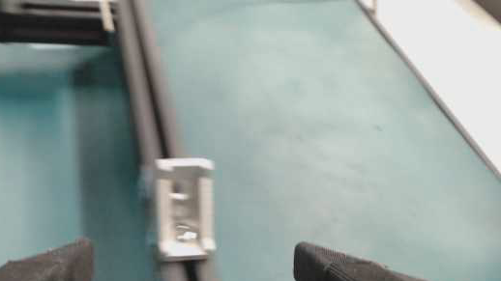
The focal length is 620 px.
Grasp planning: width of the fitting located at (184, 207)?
0.022 m or so.

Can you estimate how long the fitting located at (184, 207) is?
Approximately 0.038 m.

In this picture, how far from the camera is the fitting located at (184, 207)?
0.242 m or so.

